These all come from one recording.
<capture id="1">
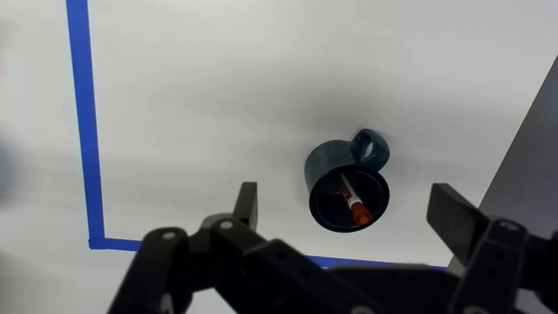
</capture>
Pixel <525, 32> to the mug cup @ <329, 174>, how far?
31.0 cm

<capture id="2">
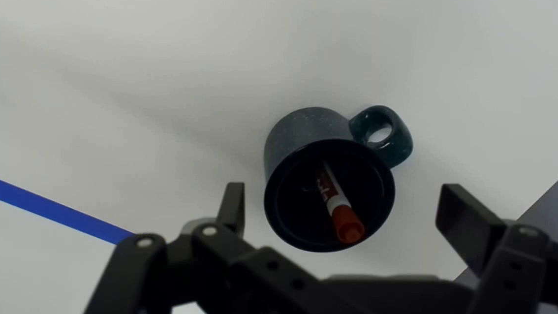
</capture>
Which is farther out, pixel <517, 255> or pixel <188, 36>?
Pixel <188, 36>

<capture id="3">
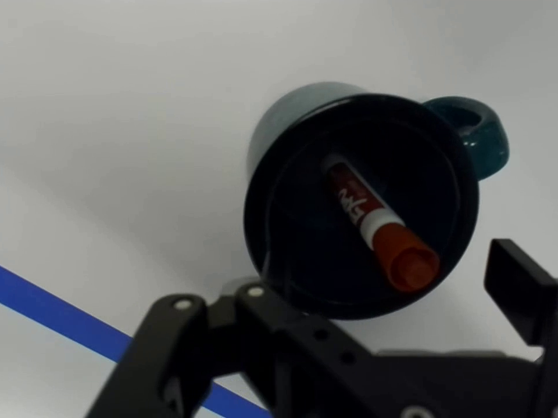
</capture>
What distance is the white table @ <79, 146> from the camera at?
24.4 cm

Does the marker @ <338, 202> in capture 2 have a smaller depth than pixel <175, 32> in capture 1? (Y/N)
Y

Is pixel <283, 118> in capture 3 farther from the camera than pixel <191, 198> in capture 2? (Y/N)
N

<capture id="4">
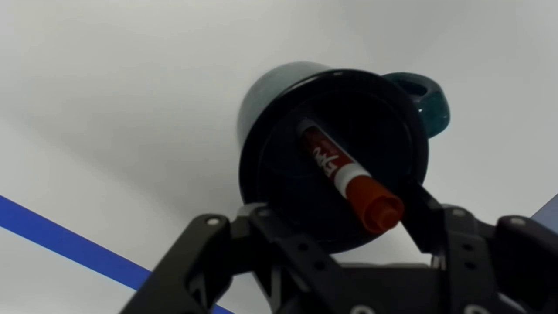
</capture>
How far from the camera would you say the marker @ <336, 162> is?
16.8 cm

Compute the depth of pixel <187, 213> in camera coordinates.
25.8 cm

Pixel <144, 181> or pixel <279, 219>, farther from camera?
Pixel <144, 181>

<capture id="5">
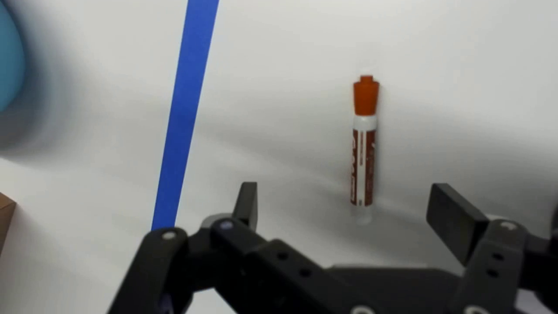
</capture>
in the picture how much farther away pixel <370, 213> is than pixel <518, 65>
6.3 cm

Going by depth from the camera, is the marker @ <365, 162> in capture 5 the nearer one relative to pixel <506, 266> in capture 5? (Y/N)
N

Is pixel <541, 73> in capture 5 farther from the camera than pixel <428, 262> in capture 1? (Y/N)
N

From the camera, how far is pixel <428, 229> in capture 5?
27.1 cm

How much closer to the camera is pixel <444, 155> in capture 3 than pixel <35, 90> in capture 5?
12.0 cm

